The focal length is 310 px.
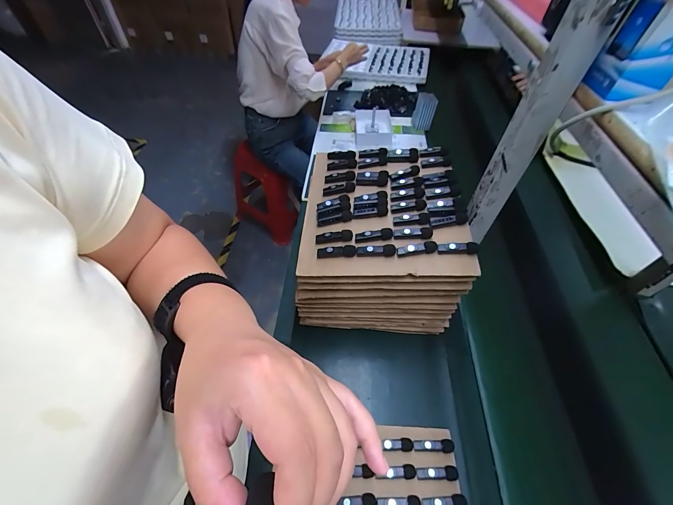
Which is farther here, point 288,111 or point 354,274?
point 288,111

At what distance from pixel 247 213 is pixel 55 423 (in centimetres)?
166.9

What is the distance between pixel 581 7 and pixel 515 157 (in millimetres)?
172

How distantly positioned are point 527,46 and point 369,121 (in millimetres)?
668

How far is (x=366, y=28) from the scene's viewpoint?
1.580m

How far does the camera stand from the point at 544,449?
62.2 centimetres

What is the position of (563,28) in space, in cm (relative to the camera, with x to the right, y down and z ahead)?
(25.4, -25.0, 34.3)

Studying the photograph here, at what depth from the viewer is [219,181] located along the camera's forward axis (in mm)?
2051

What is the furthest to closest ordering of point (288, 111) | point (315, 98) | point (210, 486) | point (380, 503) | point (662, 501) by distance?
point (288, 111) > point (315, 98) > point (662, 501) > point (380, 503) > point (210, 486)

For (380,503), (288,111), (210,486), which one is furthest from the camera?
(288,111)

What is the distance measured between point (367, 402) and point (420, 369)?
126mm

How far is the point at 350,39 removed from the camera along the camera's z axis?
63.45 inches

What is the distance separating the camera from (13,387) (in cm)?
14.6

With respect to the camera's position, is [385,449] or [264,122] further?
[264,122]

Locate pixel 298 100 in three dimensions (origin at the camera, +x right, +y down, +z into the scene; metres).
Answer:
(-0.139, -0.559, 1.126)

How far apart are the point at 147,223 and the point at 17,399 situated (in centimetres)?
19.0

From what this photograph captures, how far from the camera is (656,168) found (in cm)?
27.2

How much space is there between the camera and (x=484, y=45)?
4.703 ft

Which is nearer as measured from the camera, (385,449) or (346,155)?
(385,449)

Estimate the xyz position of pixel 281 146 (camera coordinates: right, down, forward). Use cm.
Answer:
(-24.6, -47.0, 135.8)

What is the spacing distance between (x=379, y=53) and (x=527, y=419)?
5.245 feet

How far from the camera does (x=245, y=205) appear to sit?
173.4 cm

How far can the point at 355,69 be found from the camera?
131.0 centimetres
